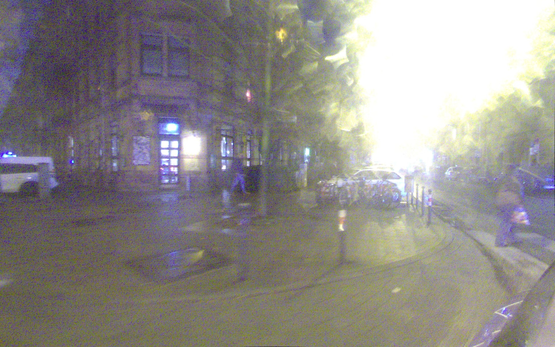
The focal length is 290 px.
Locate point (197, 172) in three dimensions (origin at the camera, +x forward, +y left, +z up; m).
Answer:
(14.92, 3.98, -0.12)

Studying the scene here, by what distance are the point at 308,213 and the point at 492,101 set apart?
33.2 metres

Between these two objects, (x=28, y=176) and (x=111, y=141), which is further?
(x=111, y=141)

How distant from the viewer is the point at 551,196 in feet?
46.6

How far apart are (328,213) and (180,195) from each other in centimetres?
671

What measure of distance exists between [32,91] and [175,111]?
38.4 m

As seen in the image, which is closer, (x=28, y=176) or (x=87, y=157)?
(x=28, y=176)

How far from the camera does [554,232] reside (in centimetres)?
672

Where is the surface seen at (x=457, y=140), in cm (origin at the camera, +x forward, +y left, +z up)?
(4473, -2861, 437)

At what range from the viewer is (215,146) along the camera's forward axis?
15.7 m

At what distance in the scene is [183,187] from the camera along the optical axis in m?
14.7

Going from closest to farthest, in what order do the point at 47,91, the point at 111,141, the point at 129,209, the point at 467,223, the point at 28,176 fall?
1. the point at 467,223
2. the point at 129,209
3. the point at 28,176
4. the point at 111,141
5. the point at 47,91

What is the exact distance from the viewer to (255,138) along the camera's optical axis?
21013 millimetres

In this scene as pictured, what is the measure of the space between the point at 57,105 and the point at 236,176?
2477cm

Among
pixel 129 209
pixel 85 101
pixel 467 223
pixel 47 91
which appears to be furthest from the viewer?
pixel 47 91

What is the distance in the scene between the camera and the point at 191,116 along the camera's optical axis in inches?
554

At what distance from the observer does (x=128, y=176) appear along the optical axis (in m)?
14.1

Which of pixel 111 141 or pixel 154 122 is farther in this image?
pixel 111 141

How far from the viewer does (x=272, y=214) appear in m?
8.34

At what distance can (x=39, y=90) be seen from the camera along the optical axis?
36.0 m

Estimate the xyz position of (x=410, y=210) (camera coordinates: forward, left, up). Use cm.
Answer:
(983, -467, -134)

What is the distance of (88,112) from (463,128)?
1829 inches

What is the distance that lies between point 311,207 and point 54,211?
25.9ft
